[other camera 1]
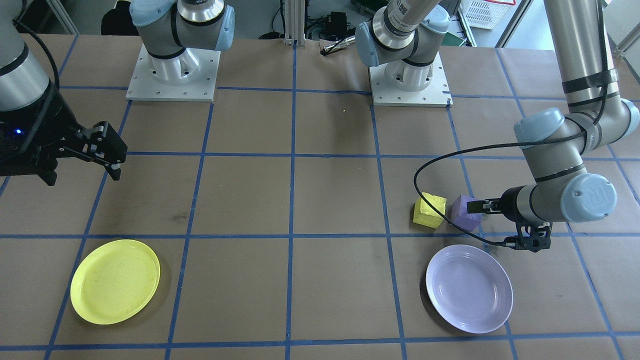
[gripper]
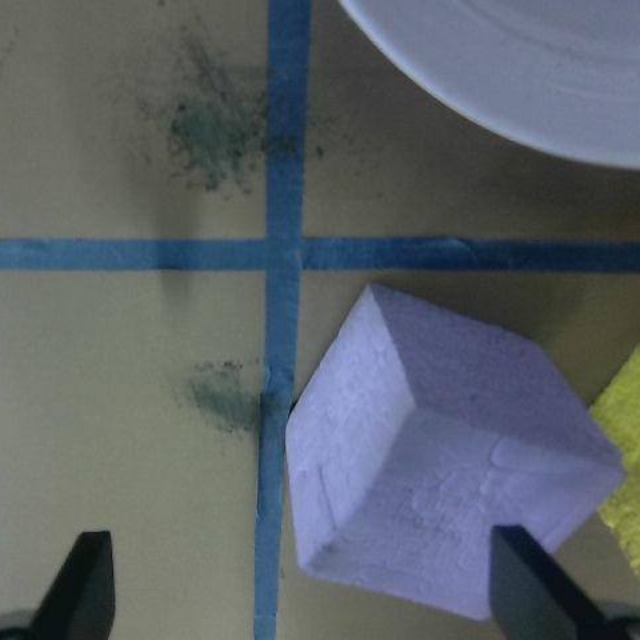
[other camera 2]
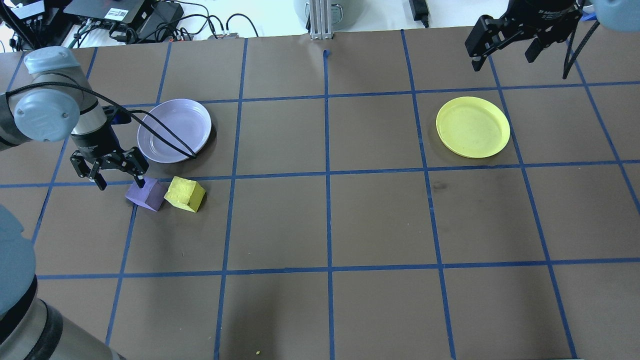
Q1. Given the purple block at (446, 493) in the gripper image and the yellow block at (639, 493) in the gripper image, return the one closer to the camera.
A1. The purple block.

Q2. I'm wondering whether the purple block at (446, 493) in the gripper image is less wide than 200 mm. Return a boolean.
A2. True

